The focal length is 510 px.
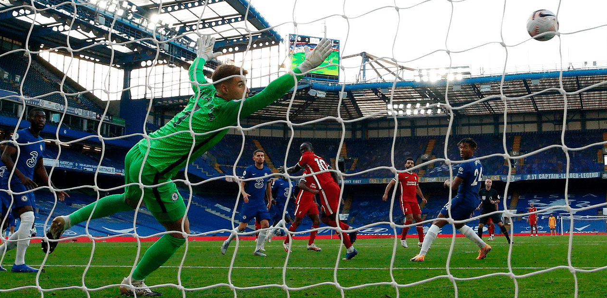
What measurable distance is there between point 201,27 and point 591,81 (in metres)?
21.8

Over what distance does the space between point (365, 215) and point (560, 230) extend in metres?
11.5

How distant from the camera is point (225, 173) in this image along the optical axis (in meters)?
32.5

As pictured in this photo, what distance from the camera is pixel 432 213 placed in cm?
2973

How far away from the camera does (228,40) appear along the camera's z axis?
104 ft

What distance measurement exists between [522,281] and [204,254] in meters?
5.53

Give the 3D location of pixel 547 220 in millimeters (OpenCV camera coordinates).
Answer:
(12230, 3590, 25696)

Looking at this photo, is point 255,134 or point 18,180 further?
point 255,134

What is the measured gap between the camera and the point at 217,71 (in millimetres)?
3868

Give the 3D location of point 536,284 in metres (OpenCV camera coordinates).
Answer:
(1.96, 1.14, 4.31)

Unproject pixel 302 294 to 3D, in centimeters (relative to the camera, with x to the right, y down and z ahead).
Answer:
(-1, 112, 396)

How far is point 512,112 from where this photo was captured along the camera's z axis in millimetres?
34276

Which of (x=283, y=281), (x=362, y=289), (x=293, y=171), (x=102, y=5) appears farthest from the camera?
(x=102, y=5)

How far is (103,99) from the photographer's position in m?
32.9

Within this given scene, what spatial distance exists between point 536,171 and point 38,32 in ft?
97.0

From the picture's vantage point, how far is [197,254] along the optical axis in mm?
8664

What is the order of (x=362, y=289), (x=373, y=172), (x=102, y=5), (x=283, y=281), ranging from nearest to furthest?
1. (x=283, y=281)
2. (x=362, y=289)
3. (x=102, y=5)
4. (x=373, y=172)

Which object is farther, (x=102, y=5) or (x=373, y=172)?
(x=373, y=172)

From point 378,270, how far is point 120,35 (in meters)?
25.1

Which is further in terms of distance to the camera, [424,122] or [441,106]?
[424,122]

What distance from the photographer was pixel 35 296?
392 centimetres

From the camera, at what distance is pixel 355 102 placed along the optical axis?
105 ft

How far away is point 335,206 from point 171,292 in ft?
16.6
